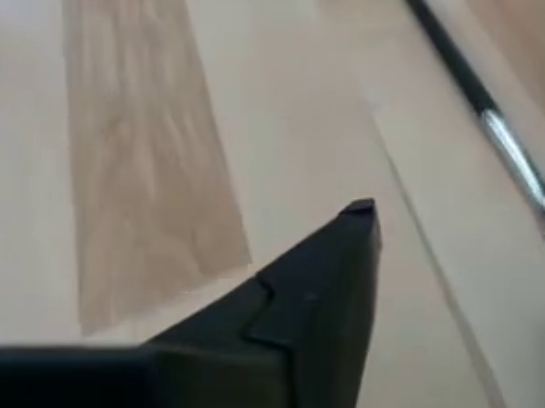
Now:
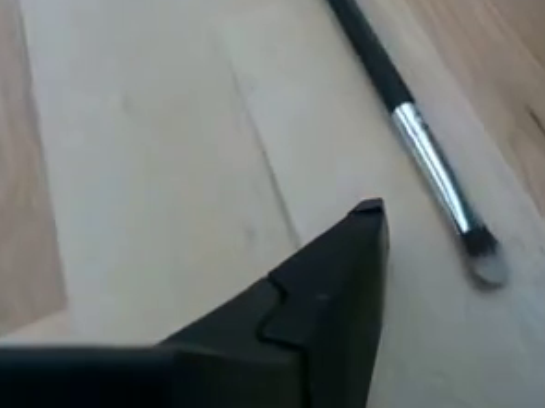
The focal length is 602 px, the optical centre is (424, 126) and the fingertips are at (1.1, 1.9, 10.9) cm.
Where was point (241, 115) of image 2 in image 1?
[368, 126]
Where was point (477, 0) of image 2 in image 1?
out of view
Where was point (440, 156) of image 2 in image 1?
[522, 151]
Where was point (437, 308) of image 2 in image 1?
[522, 262]
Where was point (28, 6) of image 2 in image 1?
[203, 52]
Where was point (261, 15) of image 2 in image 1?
[378, 50]
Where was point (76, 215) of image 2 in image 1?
[252, 200]
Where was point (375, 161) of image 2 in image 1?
[471, 156]
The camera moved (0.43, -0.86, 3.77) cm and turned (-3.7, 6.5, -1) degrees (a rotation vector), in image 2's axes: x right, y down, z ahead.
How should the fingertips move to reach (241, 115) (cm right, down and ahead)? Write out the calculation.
Match in image 1: (368, 126)
Lens distortion: small
With the camera's turn undone = (368, 126) rotated by (3.7, -6.5, 1) degrees = (298, 85)
Disparity in x = 298 - 241 = 57 px
Pixels from centre = 298 - 424 = -126 px
Depth = (focal length * move right - pixels from centre * move ahead) / disparity = (602 * 0.43 - (-126) * 3.77) / 57 = (258.86 - (-475.02)) / 57 = 733.88 / 57 = 12.9 cm
Right of the camera = (x - centre x) * depth / focal length = (241 - 424) * 12.9 / 602 = -3.9 cm
Down from the camera = (y - centre y) * depth / focal length = (115 - 126) * 12.9 / 602 = -0.2 cm
Offset = (right, down, depth) - fingertips = (-3.9, -0.2, 12.9) - (1.1, 1.9, 10.9) = (-5.0, -2.1, 2.0) cm
Between the fingers? no
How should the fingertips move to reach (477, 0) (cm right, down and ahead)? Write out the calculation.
Match in image 1: out of view, so can't triangulate
Estimated depth ~ 13.5 cm
Right of the camera = (x - centre x) * depth / focal length = (477 - 424) * 13.5 / 602 = 1.2 cm
Down from the camera = (y - centre y) * depth / focal length = (0 - 126) * 13.5 / 602 = -2.8 cm
Offset = (right, down, depth) - fingertips = (1.2, -2.8, 13.5) - (1.1, 1.9, 10.9) = (0.1, -4.7, 2.6) cm
Between the fingers? no
